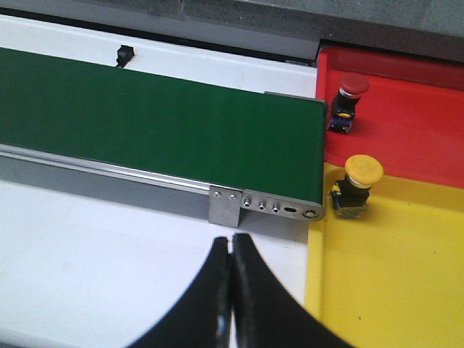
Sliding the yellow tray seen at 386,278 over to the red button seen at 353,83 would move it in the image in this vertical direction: up.
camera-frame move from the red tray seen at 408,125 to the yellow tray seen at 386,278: 4 in to the left, 7 in down and 6 in back
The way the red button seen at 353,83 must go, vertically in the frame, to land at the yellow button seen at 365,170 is down.
